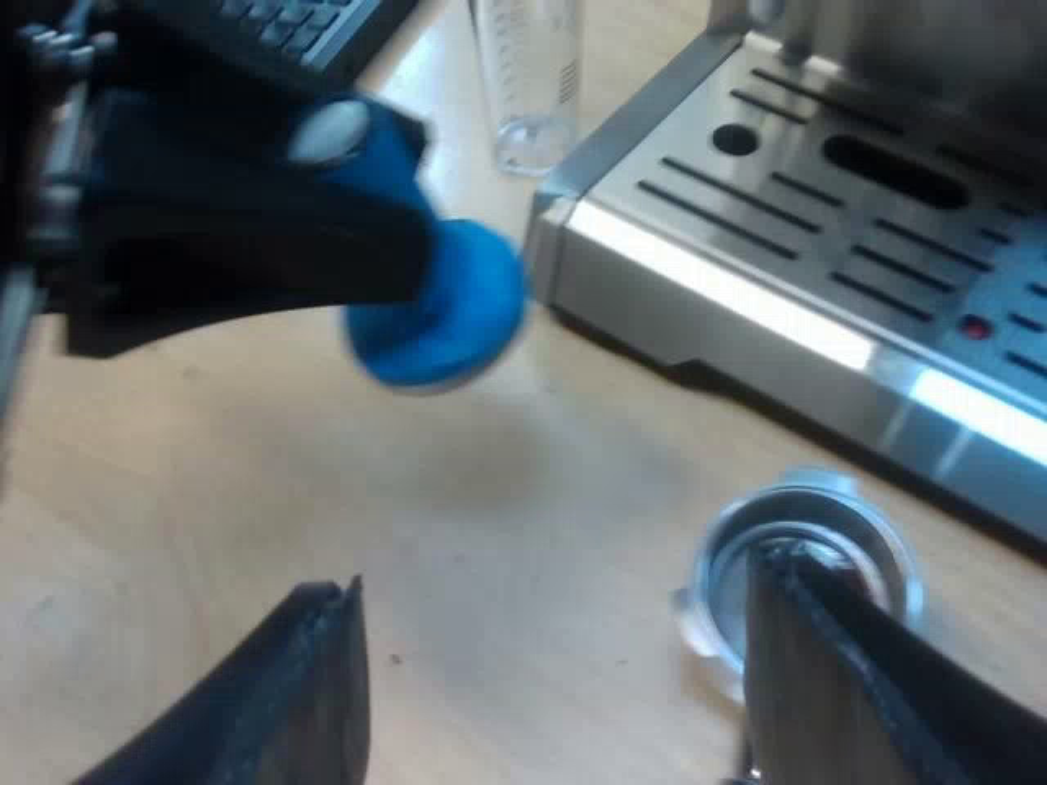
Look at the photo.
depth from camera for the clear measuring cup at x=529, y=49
0.403 m

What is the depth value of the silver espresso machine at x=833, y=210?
0.353 m

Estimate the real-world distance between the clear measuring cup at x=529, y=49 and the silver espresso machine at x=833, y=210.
0.140 m

